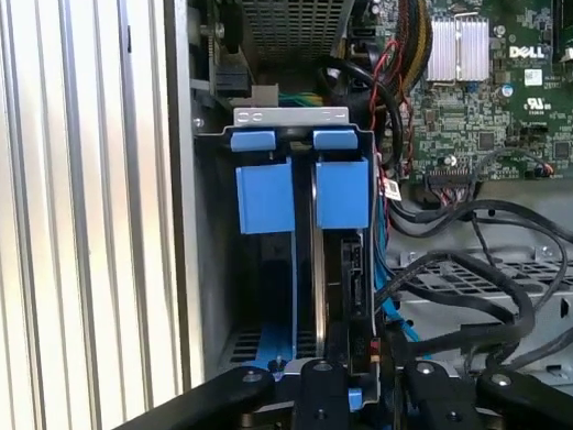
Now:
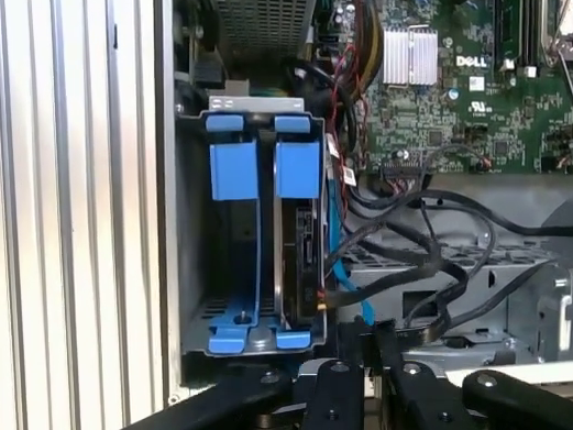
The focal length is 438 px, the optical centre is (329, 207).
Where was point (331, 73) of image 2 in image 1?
[371, 72]
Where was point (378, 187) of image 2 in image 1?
[422, 197]
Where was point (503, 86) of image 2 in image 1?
[563, 79]
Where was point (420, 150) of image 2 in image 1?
[470, 155]
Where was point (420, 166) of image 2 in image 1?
[470, 173]
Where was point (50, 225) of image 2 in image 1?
[64, 249]
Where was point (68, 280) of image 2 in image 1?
[86, 308]
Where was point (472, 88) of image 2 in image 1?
[528, 83]
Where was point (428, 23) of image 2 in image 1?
[477, 10]
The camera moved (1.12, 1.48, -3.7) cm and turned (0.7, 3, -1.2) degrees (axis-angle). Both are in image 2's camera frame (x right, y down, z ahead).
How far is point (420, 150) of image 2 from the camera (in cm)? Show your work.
Match in image 1: (470, 155)
Lens distortion: small
Without the rotation = (470, 155) rotated by (-0.7, -3, 1.2) degrees = (446, 164)
Parallax in x = 446 - 420 = 26 px
Pixels from centre = 446 - 329 = 117 px
Depth = (focal length × move right - pixels from centre × move ahead) / parallax = (438 × 1.12 - 117 × (-3.7)) / 26 = (490.56 - (-432.9)) / 26 = 923.46 / 26 = 35.5 cm
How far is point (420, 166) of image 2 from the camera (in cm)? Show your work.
Match in image 1: (470, 173)
Lens distortion: small
Without the rotation = (470, 173) rotated by (-0.7, -3, 1.2) degrees = (446, 182)
Parallax in x = 446 - 420 = 26 px
Pixels from centre = 446 - 329 = 117 px
Depth = (focal length × move right - pixels from centre × move ahead) / parallax = (438 × 1.12 - 117 × (-3.7)) / 26 = (490.56 - (-432.9)) / 26 = 923.46 / 26 = 35.5 cm
